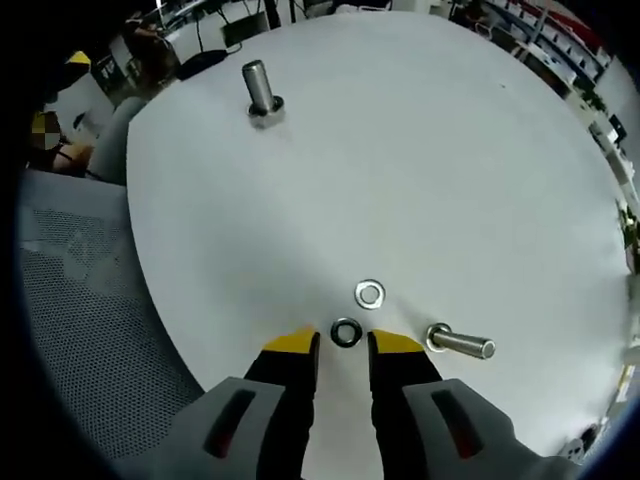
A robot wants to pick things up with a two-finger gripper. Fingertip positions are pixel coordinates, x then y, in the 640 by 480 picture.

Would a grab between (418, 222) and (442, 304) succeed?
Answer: No

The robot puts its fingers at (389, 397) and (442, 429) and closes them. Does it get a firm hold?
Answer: No

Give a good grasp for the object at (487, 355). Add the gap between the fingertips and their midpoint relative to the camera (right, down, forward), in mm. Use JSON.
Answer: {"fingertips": [[407, 360], [491, 324]], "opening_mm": 55, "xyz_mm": [64, 55, 89]}

